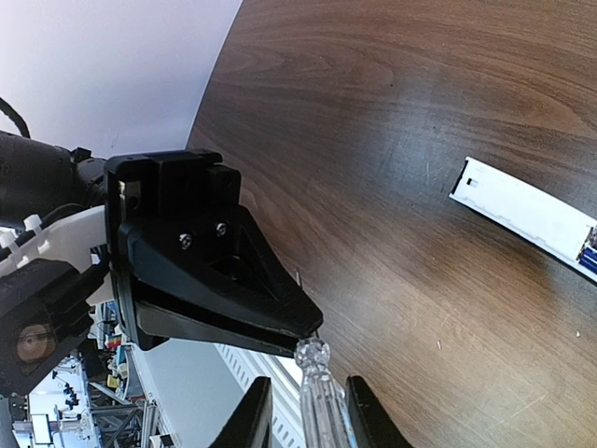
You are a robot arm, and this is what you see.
1. depth from camera for the handle at 317,392
Approximately 8.9 cm
2. Ranking the point at 576,198 and the point at 138,150 by distance from the camera, which comes out farther?
The point at 138,150
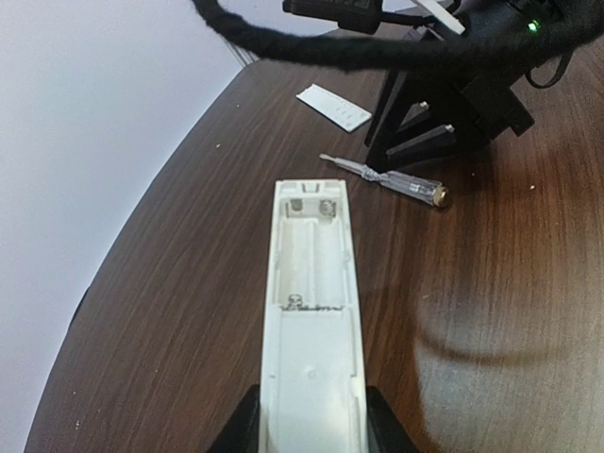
3. depth from camera for the point at 540,105
Approximately 19.4 cm
4. Ranking the point at 455,194 and the point at 243,158 by distance from the camera, which comes out farther?
The point at 243,158
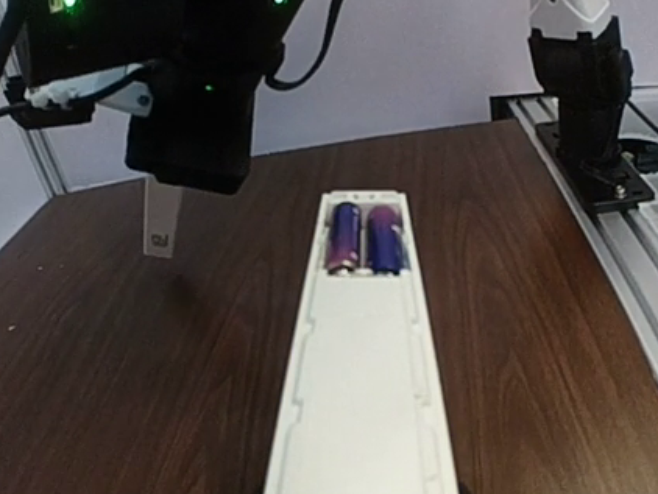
5. depth from camera for the point at 159,33
Approximately 17.3 cm
6. Ranking the point at 421,382 and the point at 234,44 by distance from the camera, which comes out farther?
The point at 234,44
